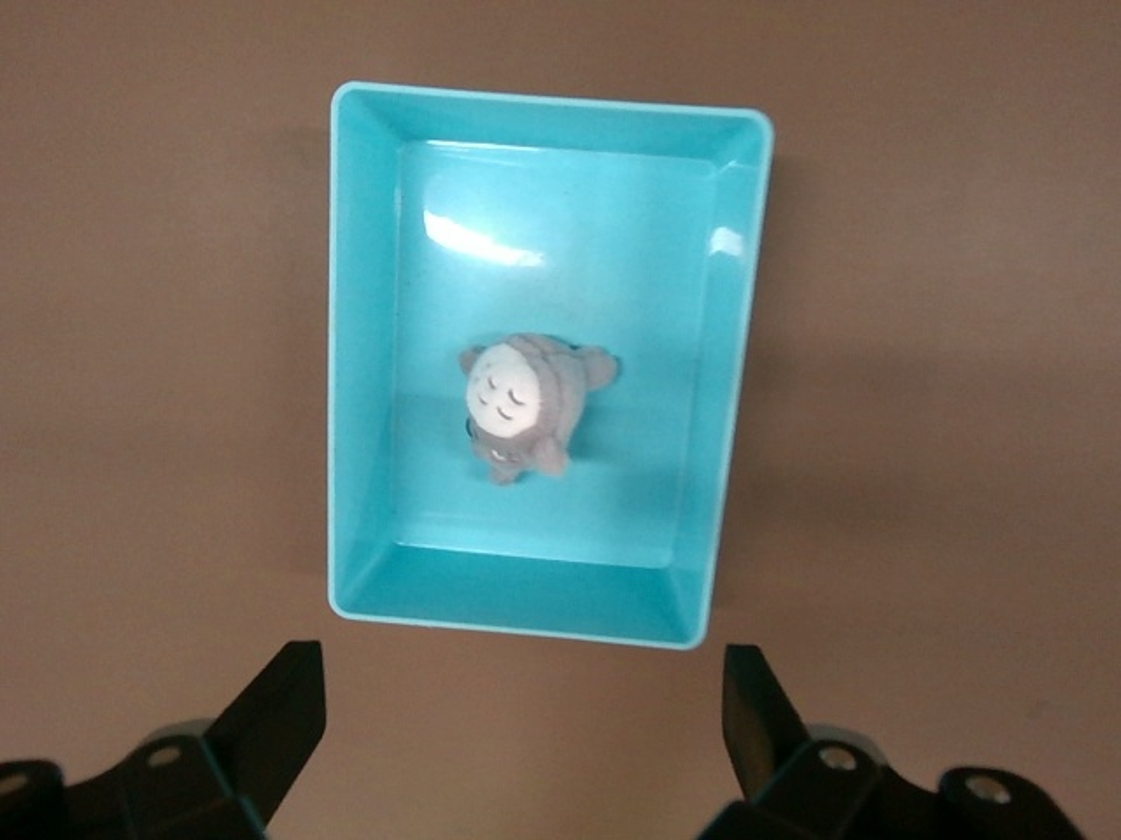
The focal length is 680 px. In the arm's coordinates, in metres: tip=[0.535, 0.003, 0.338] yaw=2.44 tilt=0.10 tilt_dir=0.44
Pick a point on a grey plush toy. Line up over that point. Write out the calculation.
Grey plush toy: pixel (531, 384)
Where the gripper would land: (568, 445)
Offset right in the image ≈ -0.022 m
Offset up in the image ≈ 0.042 m
Image right, in the arm's axes = (cos(yaw), sin(yaw)) = (cos(2.44), sin(2.44)) = (-0.764, 0.645)
Image up, in the arm's axes = (-sin(yaw), cos(yaw)) = (-0.645, -0.764)
Move = offset right · image right + offset up · image up = -0.022 · (-0.764, 0.645) + 0.042 · (-0.645, -0.764) = (-0.010, -0.046) m
Target = tip + move = (0.535, 0.003) + (-0.010, -0.046) = (0.525, -0.043) m
Distance to move = √((-0.010)² + (-0.046)²) = 0.047 m
Lined up before moving (within 0.02 m)? 0.047 ≥ 0.02, so no
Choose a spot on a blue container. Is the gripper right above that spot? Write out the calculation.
Blue container: pixel (573, 219)
Where the gripper would land: (568, 445)
Offset right in the image ≈ 0.003 m
Offset up in the image ≈ 0.148 m
Image right, in the arm's axes = (cos(yaw), sin(yaw)) = (cos(2.44), sin(2.44)) = (-0.764, 0.645)
Image up, in the arm's axes = (-sin(yaw), cos(yaw)) = (-0.645, -0.764)
Move = offset right · image right + offset up · image up = 0.003 · (-0.764, 0.645) + 0.148 · (-0.645, -0.764) = (-0.098, -0.111) m
Target = tip + move = (0.535, 0.003) + (-0.098, -0.111) = (0.437, -0.108) m
Distance to move = √((-0.098)² + (-0.111)²) = 0.148 m
Lined up (within 0.02 m)? 0.148 ≥ 0.02, so no
